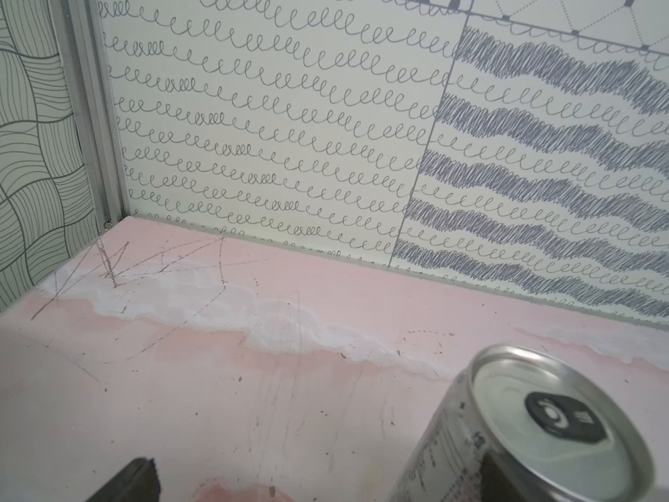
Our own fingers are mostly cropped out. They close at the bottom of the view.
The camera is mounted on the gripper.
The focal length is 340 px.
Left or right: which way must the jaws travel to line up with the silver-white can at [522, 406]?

Right, no doubt.

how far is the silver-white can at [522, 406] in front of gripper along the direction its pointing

1.8cm from the fingertips.

